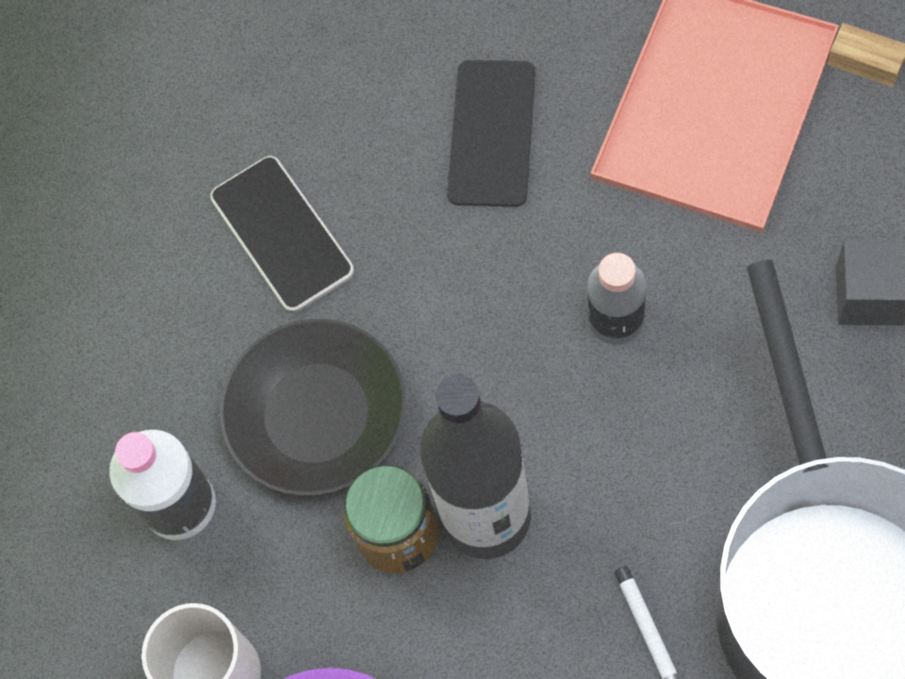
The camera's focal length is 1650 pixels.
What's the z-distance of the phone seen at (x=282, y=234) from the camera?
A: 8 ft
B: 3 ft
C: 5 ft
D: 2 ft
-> C: 5 ft
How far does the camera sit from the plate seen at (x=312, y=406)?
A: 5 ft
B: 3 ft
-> A: 5 ft
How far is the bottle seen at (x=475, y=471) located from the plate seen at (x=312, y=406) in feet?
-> 1 ft.
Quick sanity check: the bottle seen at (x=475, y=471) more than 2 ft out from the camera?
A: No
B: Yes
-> B: Yes
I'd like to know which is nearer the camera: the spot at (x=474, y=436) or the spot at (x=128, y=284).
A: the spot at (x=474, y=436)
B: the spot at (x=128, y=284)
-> A: the spot at (x=474, y=436)
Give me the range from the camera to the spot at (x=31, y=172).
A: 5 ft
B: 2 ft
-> A: 5 ft
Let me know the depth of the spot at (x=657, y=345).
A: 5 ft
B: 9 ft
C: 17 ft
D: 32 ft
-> A: 5 ft
